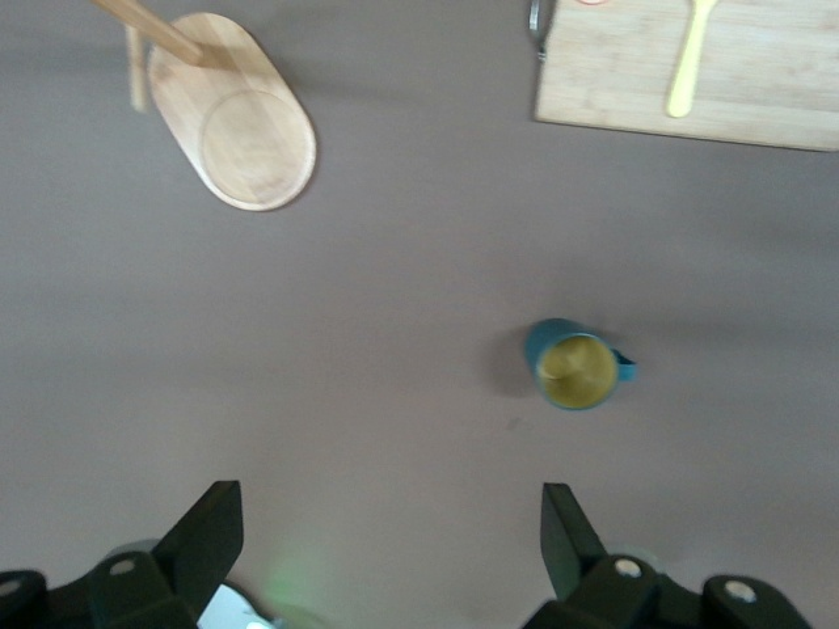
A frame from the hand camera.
Side offset from my fingertips to the cup (millimetres)?
181 mm right
Along the gripper's pointing direction, how far is the fingertip plane from the cup (millimetres)?
395 mm
